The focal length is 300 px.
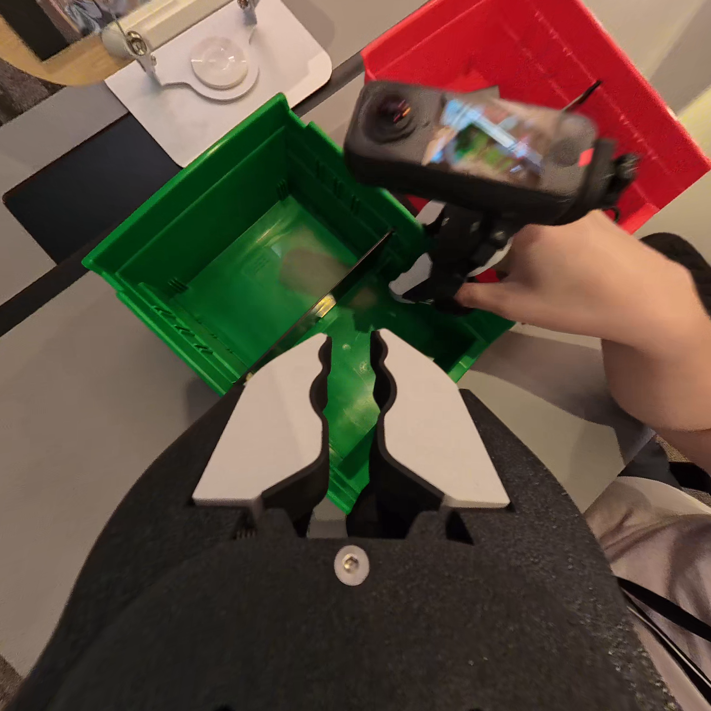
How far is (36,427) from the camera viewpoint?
30.3 cm

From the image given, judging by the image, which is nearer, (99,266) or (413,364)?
(413,364)

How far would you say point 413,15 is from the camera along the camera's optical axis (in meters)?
0.27

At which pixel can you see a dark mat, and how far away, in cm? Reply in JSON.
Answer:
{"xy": [77, 192], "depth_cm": 32.5}

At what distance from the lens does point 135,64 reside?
1.109 feet

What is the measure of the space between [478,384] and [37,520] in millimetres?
484

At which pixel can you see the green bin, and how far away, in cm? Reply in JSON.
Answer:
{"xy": [161, 246], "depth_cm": 26.5}

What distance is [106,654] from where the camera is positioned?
40 millimetres

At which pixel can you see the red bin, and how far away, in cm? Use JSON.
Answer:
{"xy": [538, 50], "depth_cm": 32.5}

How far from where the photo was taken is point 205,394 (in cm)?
32.2

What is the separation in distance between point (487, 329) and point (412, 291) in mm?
99

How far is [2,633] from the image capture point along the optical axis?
28.6 cm

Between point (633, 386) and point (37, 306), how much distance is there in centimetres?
57.9

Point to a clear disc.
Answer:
(219, 65)

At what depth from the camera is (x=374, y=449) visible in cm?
8.0

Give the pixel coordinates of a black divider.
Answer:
(338, 292)

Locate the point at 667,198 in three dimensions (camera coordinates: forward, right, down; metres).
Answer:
(0.320, 0.335, -0.169)

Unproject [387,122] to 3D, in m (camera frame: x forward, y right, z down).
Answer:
(0.135, 0.015, -0.106)

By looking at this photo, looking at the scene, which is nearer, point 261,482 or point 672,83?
point 261,482

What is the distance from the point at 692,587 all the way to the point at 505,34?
0.62m

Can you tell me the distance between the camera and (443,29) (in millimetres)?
299

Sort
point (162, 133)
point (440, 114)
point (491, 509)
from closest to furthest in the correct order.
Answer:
point (491, 509) → point (440, 114) → point (162, 133)
